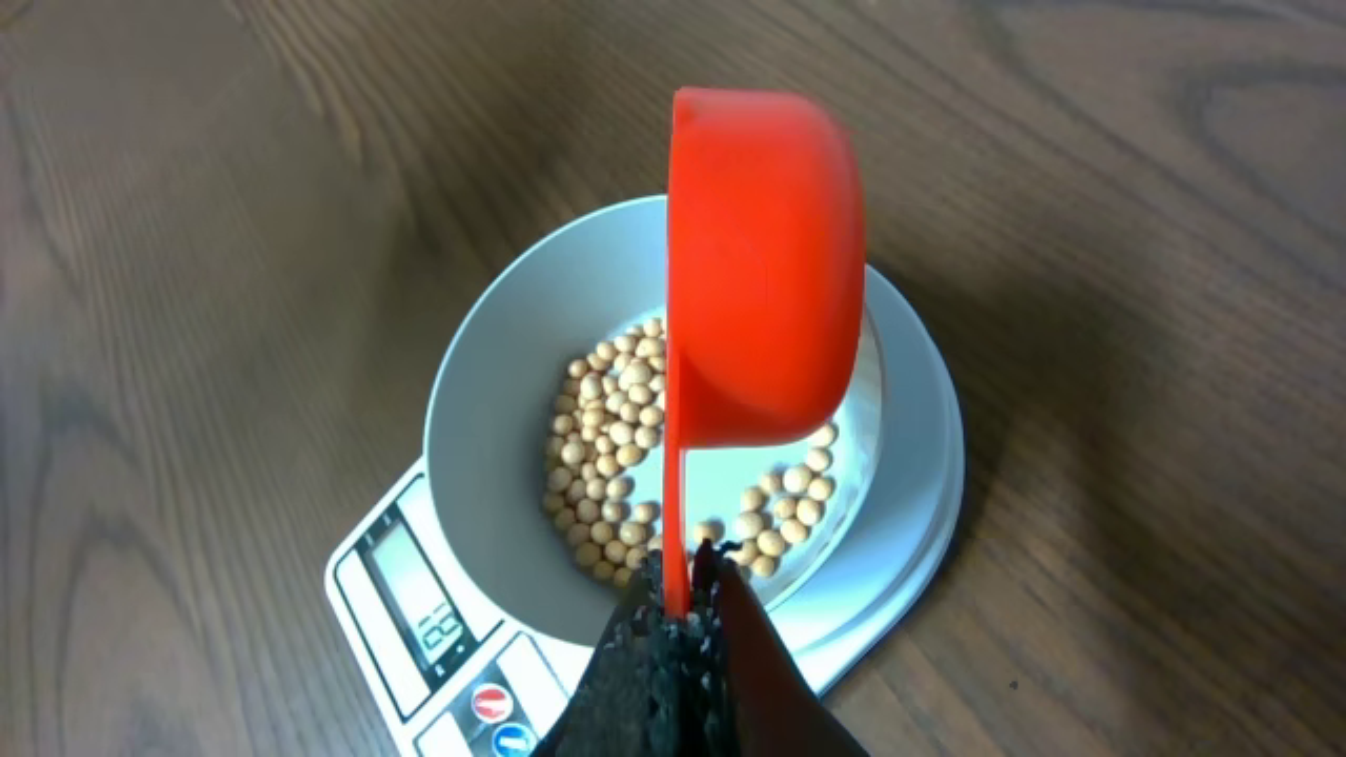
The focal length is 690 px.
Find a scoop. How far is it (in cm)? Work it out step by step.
Position in the image: (764, 177)
Edges: (668, 316), (860, 319)
Size in pixels = √((860 − 668)² + (319 − 316)²) = 192 px
Physical size ≈ 3.1 cm
Distance = focal length × physical size ÷ size in pixels = 690 × 3.1 ÷ 192 = 11.1 cm
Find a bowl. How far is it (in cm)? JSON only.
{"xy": [577, 291], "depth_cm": 20.9}
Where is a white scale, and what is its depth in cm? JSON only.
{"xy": [470, 676], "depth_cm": 22.4}
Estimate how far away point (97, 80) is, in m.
0.525
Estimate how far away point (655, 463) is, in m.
0.204
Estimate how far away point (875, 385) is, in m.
0.154
